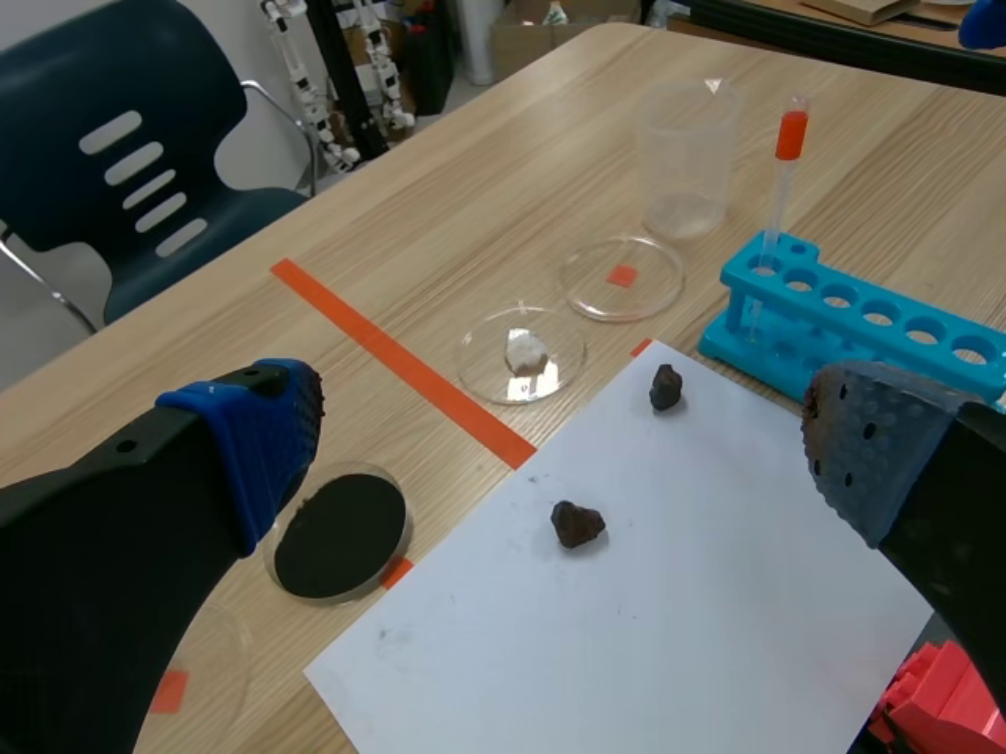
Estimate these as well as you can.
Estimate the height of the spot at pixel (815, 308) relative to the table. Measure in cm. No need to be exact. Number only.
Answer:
7
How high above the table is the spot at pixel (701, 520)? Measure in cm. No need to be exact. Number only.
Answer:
0
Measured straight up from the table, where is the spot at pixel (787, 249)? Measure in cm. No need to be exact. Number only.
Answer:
7
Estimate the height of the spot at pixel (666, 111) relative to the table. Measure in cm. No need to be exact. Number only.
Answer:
8
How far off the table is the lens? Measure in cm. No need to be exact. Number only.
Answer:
32
